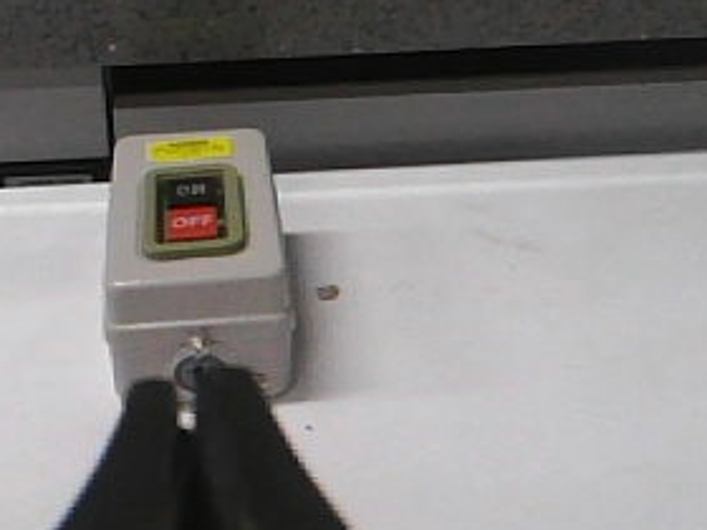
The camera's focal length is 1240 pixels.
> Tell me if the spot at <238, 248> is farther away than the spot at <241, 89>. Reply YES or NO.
NO.
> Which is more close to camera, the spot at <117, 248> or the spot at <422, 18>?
The spot at <117, 248>.
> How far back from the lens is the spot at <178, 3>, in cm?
47.8 cm.
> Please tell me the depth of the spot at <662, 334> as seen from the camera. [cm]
43.8 cm.
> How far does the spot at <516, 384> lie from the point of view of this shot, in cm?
41.3 cm.
